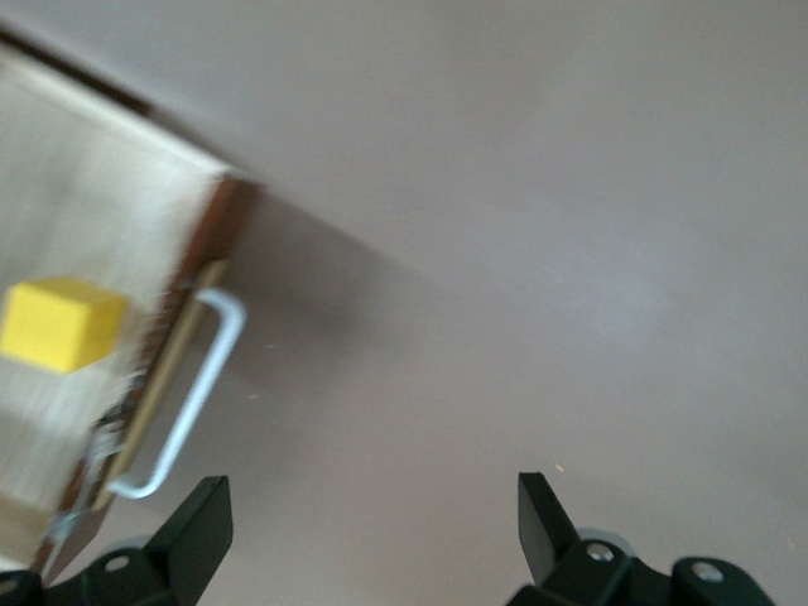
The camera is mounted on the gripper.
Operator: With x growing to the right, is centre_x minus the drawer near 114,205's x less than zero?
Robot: No.
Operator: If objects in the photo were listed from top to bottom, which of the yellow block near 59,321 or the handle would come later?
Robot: The handle.
